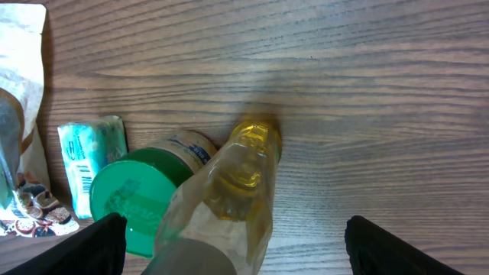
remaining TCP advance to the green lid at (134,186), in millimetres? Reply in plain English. The fingertips would draw level with the green lid at (134,186) after a forward move of 47 millimetres.
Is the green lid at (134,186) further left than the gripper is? Yes.
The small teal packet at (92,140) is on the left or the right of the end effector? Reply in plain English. Compared with the jaws, the small teal packet at (92,140) is off to the left.
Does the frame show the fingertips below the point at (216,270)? No.
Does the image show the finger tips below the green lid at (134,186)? Yes.
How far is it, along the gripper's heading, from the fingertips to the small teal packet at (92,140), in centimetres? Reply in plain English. Along the gripper's pointing direction, the small teal packet at (92,140) lies ahead of the fingertips by 9.8 centimetres.
